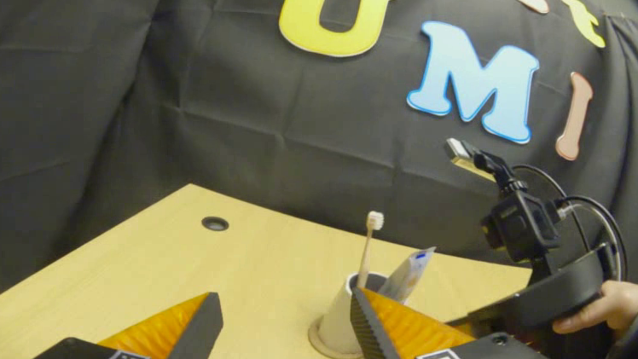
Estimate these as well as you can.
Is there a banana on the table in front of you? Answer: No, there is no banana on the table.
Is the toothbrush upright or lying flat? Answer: The toothbrush is upright, leaning slightly, with its head at the top.
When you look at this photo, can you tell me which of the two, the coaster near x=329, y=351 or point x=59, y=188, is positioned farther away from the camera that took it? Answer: Point x=59, y=188.
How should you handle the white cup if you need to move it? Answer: Grip it gently around its sides and keep it level so that nothing tips out.
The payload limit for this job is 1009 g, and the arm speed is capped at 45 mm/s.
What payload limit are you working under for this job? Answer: 1009 g
